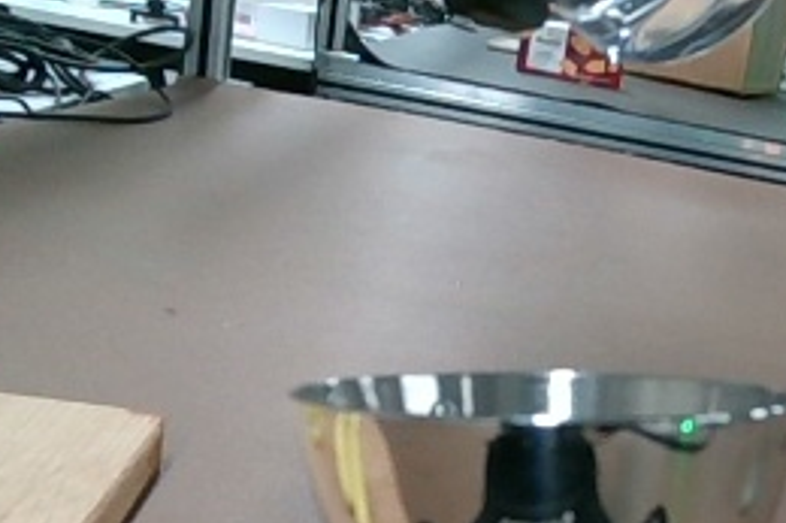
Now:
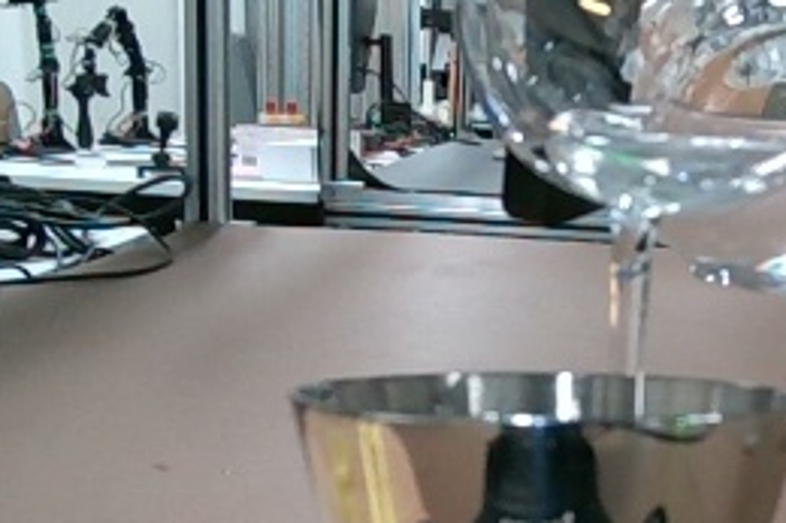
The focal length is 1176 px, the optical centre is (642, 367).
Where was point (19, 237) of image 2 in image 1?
[19, 70]
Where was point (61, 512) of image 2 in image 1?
[81, 341]
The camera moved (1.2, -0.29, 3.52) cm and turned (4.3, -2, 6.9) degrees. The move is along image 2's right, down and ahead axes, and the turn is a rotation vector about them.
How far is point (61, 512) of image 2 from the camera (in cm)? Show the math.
Same point in image 1: (81, 341)
Lens distortion: small
With the camera's turn undone = (81, 341) rotated by (-4.3, 2, -6.9) degrees = (135, 493)
Disparity in x = 135 − 61 = 74 px
Pixels from centre = 135 − 642 = -507 px
Depth = (focal length × move right − pixels from centre × move ahead) / disparity = (1176 × 1.2 − (-507) × 3.52) / 74 = (1411.2 − (-1784.64)) / 74 = 3195.84 / 74 = 43.2 cm
